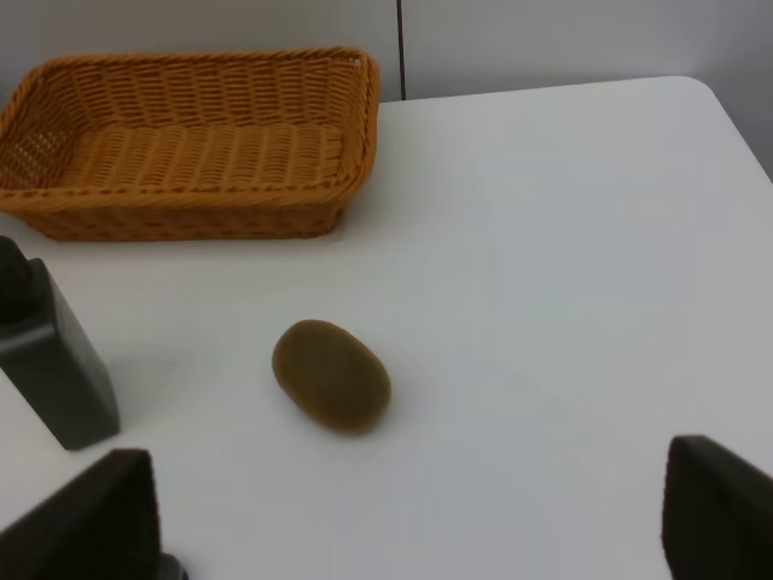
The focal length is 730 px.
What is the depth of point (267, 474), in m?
0.43
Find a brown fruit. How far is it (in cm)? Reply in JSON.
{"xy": [331, 375], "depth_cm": 42.5}
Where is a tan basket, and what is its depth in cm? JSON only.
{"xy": [180, 224], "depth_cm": 54.6}
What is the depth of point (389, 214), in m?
0.58
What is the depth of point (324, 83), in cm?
64.6
